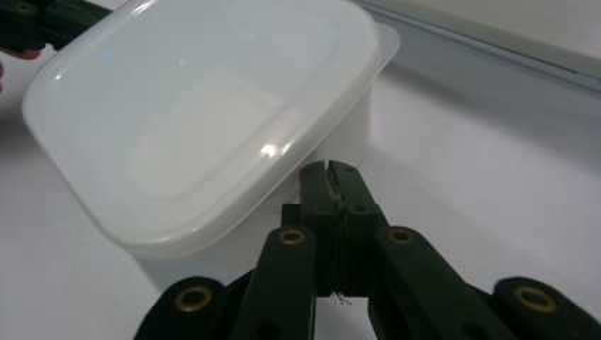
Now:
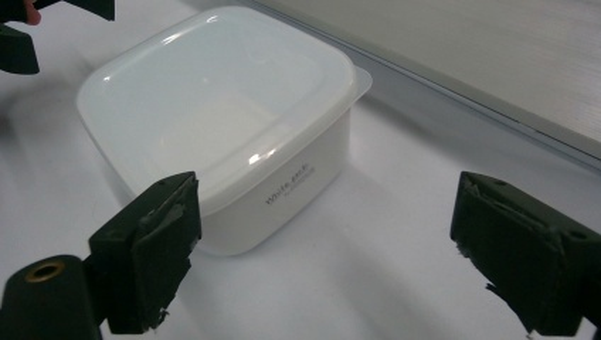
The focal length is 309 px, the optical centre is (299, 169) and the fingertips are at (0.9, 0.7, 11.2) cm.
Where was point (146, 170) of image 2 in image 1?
[121, 197]
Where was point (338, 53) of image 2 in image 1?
[353, 7]
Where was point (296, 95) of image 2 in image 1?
[305, 68]
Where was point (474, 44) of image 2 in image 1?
out of view
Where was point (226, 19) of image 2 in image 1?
out of view
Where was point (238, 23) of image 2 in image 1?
out of view
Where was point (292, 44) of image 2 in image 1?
[290, 2]
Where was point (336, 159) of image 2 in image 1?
[358, 142]
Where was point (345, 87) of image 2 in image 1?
[367, 51]
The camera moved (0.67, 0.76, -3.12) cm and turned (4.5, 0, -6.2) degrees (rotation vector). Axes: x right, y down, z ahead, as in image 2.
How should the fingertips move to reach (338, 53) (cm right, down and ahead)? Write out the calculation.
In image 1: (353, 7)
Lens distortion: small
Without the rotation = (353, 7) rotated by (-4.5, 0, 6.2) degrees = (366, 43)
Shift in x = 366 - 338 = 28 px
Pixels from centre = 366 - 299 = 67 px
Depth = (focal length × move right - pixels from centre × move ahead) / shift = (309 × 0.67 - 67 × (-3.12)) / 28 = (207.03 - (-209.04)) / 28 = 416.07 / 28 = 14.9 cm
Right of the camera = (x - centre x) × depth / focal length = (338 - 299) × 14.9 / 309 = 1.9 cm
Down from the camera = (y - centre y) × depth / focal length = (53 - 169) × 14.9 / 309 = -5.6 cm
Offset = (right, down, depth) - fingertips = (1.9, -5.6, 14.9) - (0.9, 0.7, 11.2) = (1.0, -6.3, 3.7) cm
Between the fingers? no
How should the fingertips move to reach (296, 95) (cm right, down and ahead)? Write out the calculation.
In image 1: (305, 68)
Lens distortion: small
Without the rotation = (305, 68) rotated by (-4.5, 0, 6.2) degrees = (314, 95)
Shift in x = 314 - 296 = 18 px
Pixels from centre = 314 - 299 = 15 px
Depth = (focal length × move right - pixels from centre × move ahead) / shift = (309 × 0.67 - 15 × (-3.12)) / 18 = (207.03 - (-46.8)) / 18 = 253.83 / 18 = 14.1 cm
Right of the camera = (x - centre x) × depth / focal length = (296 - 299) × 14.1 / 309 = -0.1 cm
Down from the camera = (y - centre y) × depth / focal length = (95 - 169) × 14.1 / 309 = -3.4 cm
Offset = (right, down, depth) - fingertips = (-0.1, -3.4, 14.1) - (0.9, 0.7, 11.2) = (-1.0, -4.1, 2.9) cm
Between the fingers? no
